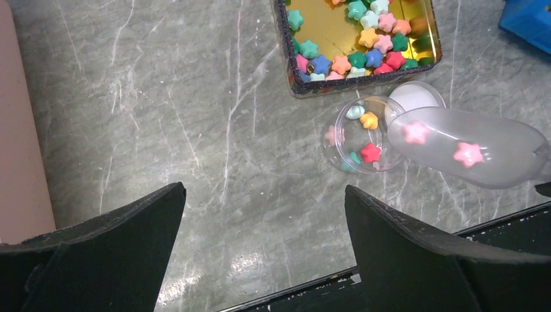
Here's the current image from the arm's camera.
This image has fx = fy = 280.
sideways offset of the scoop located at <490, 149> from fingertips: right: 17 cm
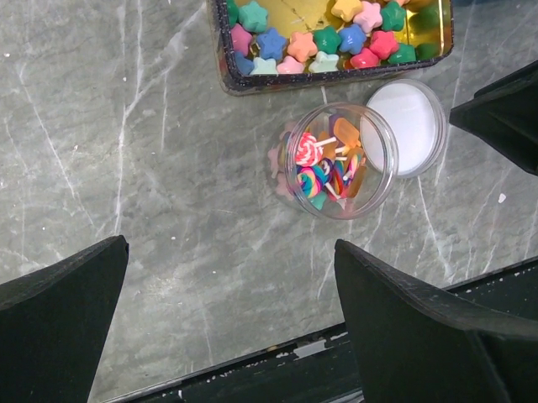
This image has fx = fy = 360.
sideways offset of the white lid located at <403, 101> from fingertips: right: 15 cm
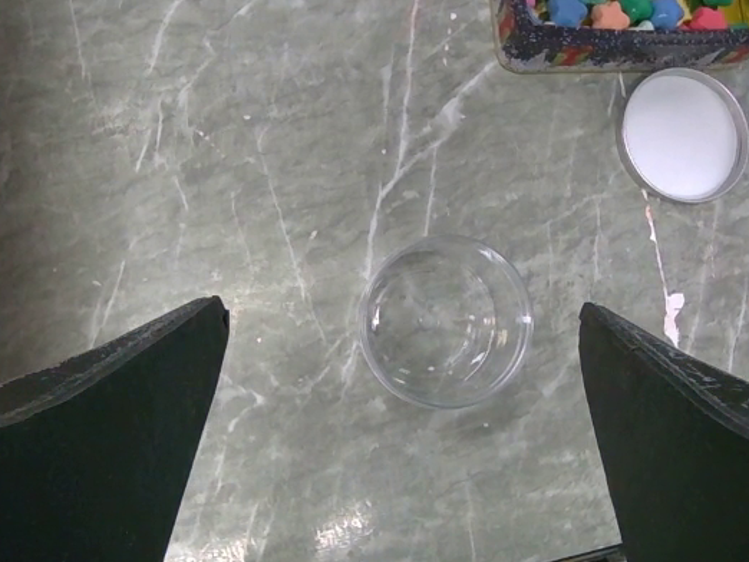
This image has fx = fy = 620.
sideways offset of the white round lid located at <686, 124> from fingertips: right: 17 cm
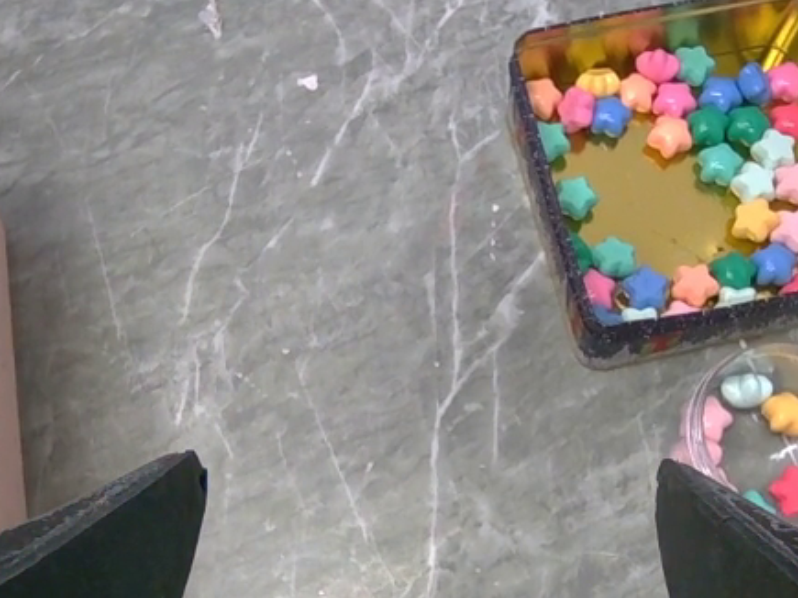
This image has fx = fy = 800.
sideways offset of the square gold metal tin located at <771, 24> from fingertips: right: 18 cm
